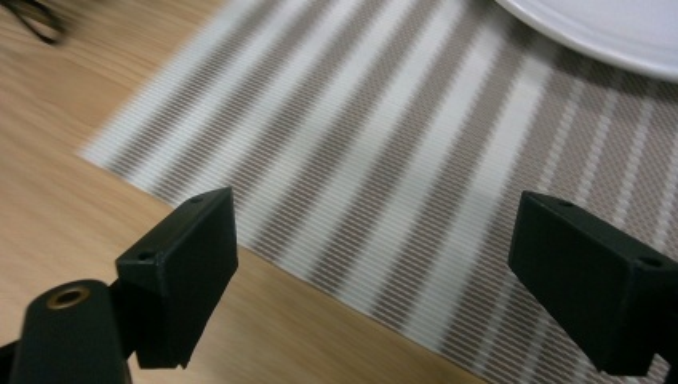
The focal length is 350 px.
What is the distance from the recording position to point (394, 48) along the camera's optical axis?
0.15 metres

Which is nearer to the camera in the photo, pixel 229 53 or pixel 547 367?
pixel 547 367

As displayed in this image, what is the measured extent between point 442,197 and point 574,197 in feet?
0.15

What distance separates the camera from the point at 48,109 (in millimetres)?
149

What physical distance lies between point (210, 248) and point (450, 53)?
0.426ft

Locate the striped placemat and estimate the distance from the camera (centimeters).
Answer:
(384, 160), 13.1 centimeters

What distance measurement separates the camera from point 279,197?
12.7 centimetres

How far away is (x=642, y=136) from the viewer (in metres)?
0.13

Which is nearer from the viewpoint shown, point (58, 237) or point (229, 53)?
point (58, 237)

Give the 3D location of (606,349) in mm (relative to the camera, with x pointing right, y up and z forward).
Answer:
(50, -29, 64)

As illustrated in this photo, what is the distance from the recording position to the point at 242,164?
133 millimetres

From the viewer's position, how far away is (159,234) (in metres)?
0.07

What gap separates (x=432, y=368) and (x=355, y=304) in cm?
2.9

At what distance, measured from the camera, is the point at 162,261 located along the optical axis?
6.0 centimetres

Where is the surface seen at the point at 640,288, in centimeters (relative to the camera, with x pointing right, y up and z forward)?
(5.2, -1.7, 5.9)

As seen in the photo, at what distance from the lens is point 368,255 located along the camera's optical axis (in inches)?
4.58

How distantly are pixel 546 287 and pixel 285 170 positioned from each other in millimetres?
90

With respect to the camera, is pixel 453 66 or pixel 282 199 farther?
pixel 453 66
